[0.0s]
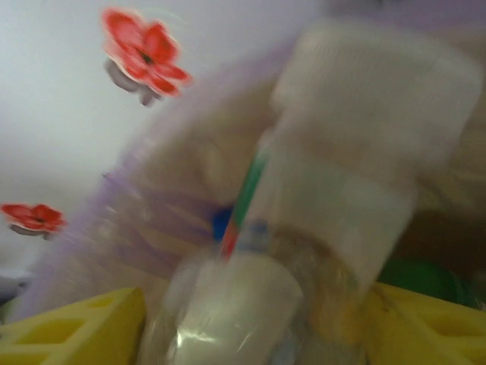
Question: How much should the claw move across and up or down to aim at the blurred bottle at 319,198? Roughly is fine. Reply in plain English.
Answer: Centering the claw on the blurred bottle at 319,198 means moving it 2 centimeters right and 3 centimeters up.

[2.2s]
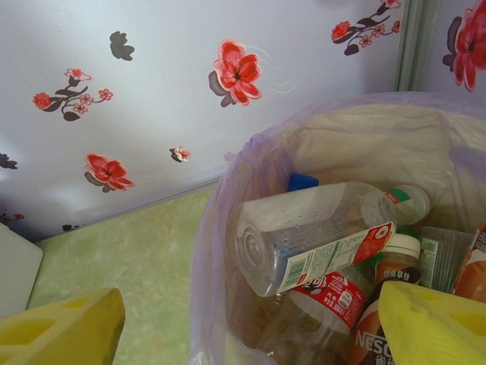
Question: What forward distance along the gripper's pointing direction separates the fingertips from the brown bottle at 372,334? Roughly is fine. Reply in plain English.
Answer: The axial distance from the jaws to the brown bottle at 372,334 is 9 centimeters.

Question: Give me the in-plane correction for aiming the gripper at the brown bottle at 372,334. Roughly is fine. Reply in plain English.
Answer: For the TCP to aim directly at the brown bottle at 372,334, the required in-plane correction is 10 centimeters right and 13 centimeters down.

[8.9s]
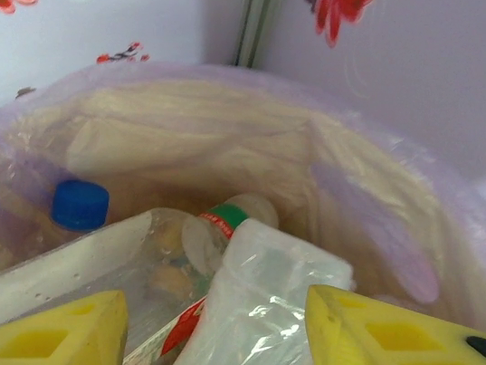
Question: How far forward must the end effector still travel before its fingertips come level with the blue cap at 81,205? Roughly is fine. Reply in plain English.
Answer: Depth-wise, along the approach, the blue cap at 81,205 lies in front of the fingers by 10 centimeters.

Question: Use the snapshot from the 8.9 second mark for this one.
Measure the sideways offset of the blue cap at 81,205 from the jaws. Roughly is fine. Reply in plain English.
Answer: To be in line with the blue cap at 81,205, the fingertips should slide 7 centimeters left.

